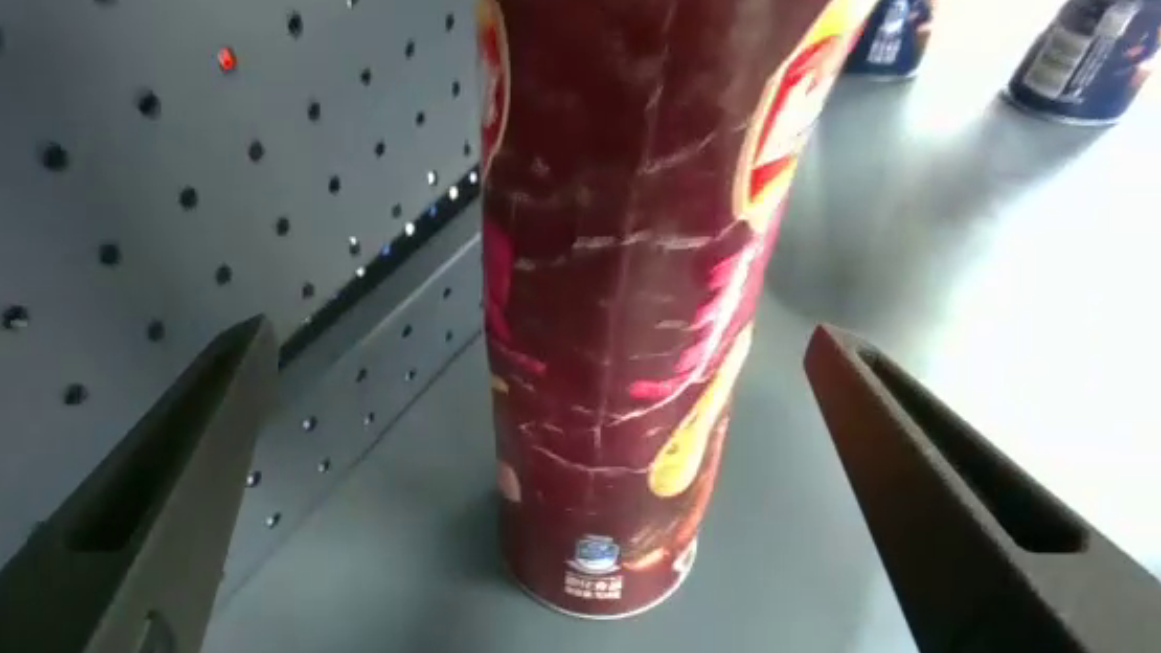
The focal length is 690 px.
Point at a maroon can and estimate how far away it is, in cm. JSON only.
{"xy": [655, 88], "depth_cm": 9.3}
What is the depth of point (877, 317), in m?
0.288
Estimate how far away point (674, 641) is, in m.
0.193
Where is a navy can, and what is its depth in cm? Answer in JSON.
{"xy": [1078, 78], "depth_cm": 38.9}
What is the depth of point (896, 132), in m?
0.394
